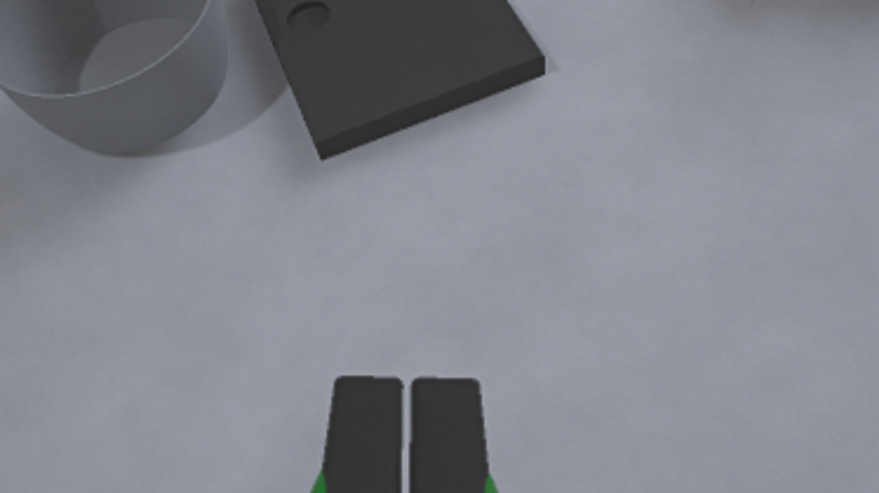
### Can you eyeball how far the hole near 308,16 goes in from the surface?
roughly 0.4 centimeters

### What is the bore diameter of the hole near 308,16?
roughly 2.1 centimeters

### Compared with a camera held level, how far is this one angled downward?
roughly 54 degrees

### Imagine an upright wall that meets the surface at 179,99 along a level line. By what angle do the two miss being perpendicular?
roughly 77 degrees

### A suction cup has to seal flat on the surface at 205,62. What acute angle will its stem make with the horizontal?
roughly 10 degrees

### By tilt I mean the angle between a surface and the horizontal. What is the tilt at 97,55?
roughly 1 degree

